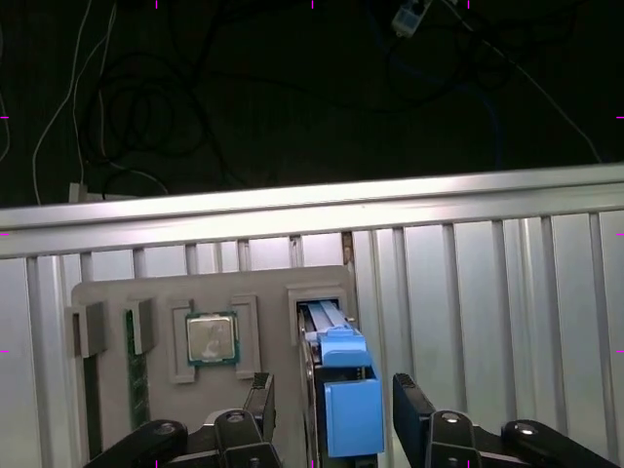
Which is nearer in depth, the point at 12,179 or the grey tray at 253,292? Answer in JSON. {"result": "grey tray at 253,292"}
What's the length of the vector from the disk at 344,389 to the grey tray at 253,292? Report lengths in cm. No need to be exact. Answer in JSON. {"result_cm": 16}
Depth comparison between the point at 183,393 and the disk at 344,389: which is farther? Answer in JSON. {"result": "point at 183,393"}
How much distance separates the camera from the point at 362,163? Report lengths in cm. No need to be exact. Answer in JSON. {"result_cm": 113}
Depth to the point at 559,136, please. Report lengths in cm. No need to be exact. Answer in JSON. {"result_cm": 116}
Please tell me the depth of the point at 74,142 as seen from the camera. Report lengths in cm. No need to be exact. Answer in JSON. {"result_cm": 112}
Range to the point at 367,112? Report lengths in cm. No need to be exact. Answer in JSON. {"result_cm": 113}
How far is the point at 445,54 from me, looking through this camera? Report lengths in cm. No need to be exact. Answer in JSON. {"result_cm": 114}
